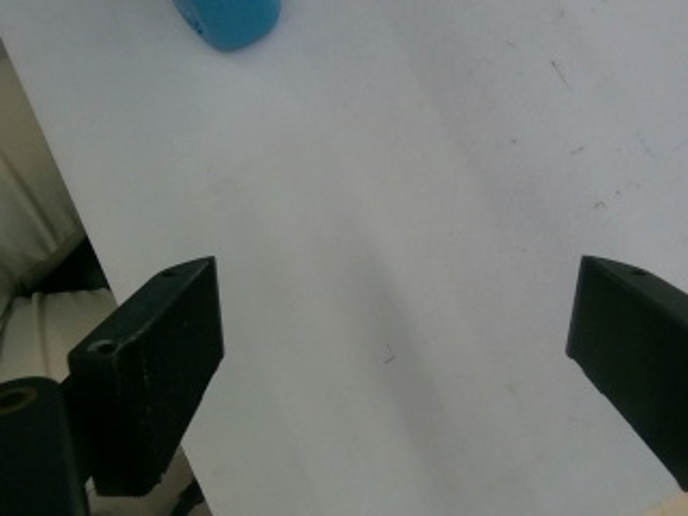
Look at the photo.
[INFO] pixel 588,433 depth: 19.3 cm
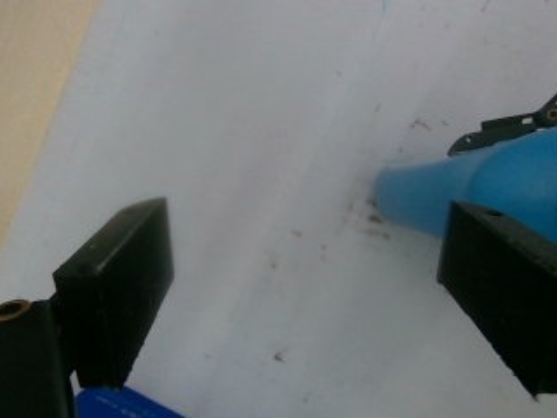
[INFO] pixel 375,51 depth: 28.2 cm
